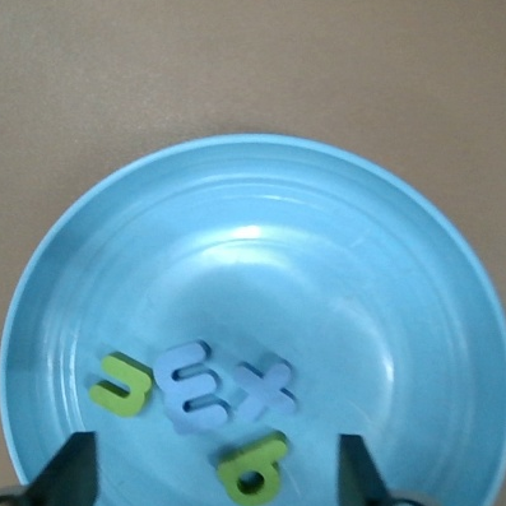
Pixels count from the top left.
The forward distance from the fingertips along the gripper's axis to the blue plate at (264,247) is 4.5 cm.
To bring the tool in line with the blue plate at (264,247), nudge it right.
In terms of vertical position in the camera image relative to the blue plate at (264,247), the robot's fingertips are further down.
